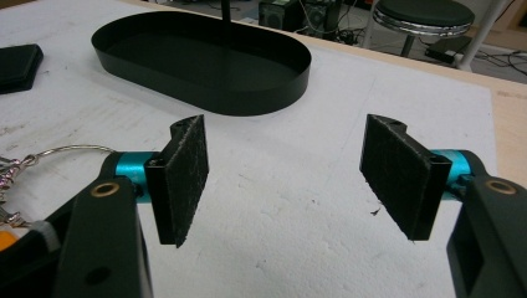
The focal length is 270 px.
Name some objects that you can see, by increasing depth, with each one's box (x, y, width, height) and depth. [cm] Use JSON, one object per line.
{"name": "black box", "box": [0, 45, 44, 49], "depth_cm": 31.5}
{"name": "black oval tray", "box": [92, 11, 219, 104], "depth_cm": 35.5}
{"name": "black round stool", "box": [373, 0, 102, 57], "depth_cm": 84.0}
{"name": "black computer tower", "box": [303, 0, 39, 40], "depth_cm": 158.1}
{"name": "black box", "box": [425, 36, 46, 27], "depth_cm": 176.2}

